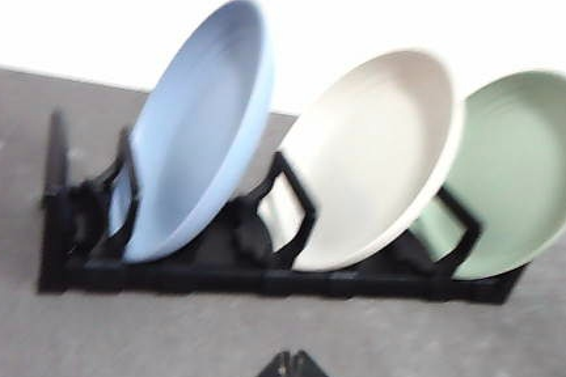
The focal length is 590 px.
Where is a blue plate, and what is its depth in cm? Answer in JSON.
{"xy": [198, 128], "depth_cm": 45.6}
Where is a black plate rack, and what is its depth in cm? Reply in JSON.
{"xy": [231, 257], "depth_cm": 48.8}
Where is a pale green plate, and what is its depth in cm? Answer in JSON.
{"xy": [524, 172], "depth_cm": 53.5}
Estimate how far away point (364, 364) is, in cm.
42.9
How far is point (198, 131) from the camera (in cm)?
45.4
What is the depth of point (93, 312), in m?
0.40
